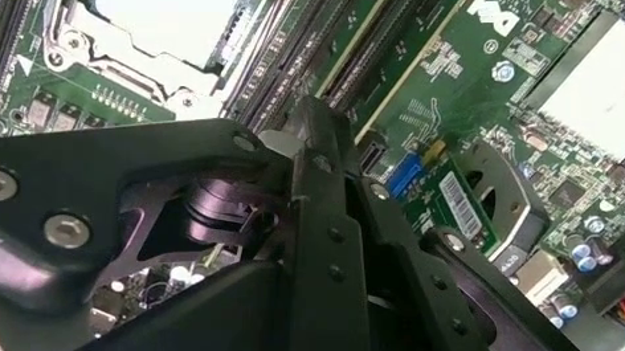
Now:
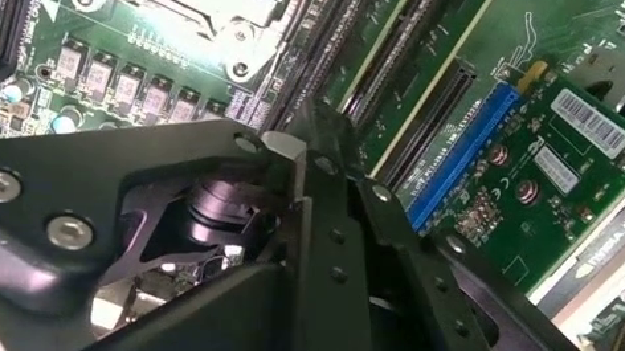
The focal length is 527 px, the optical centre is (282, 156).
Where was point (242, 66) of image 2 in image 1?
hidden
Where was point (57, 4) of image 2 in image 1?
[31, 62]
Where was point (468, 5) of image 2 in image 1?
[373, 99]
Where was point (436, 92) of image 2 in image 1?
hidden
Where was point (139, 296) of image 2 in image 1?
[91, 310]
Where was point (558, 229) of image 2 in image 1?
hidden
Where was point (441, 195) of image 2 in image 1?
hidden
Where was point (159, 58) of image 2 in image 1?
[118, 113]
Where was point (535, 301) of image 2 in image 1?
hidden
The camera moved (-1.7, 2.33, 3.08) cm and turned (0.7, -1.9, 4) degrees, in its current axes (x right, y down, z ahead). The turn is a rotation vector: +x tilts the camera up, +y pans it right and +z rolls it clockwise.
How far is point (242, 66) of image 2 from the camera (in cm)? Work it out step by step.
Same point in image 1: hidden, so can't triangulate
Depth by eye ~ 18.2 cm
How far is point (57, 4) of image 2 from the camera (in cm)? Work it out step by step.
Same point in image 1: (31, 62)
Lens distortion: small
With the camera's turn undone = (31, 62) rotated by (-0.7, 1.9, -4) degrees = (47, 87)
Shift in y = 87 - 4 = 83 px
Pixels from centre = 87 - 156 = -69 px
Depth = (focal length * move down - pixels from centre * move ahead) / shift = (527 * 2.33 - (-69) * 3.08) / 83 = (1227.91 - (-212.52)) / 83 = 1440.43 / 83 = 17.4 cm
